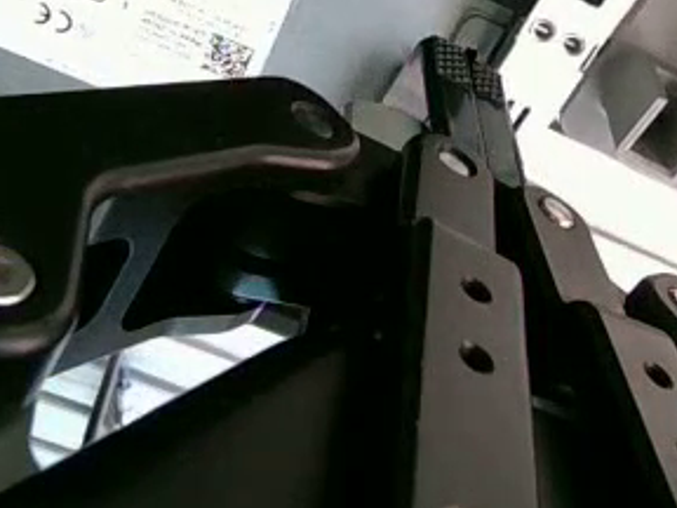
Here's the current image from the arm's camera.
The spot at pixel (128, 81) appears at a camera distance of 9 inches.
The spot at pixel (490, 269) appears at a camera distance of 4 inches.
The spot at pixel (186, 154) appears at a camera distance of 4 inches.
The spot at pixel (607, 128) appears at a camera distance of 15 inches.
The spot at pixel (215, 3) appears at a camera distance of 8 inches.
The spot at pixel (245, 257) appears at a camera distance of 5 inches.
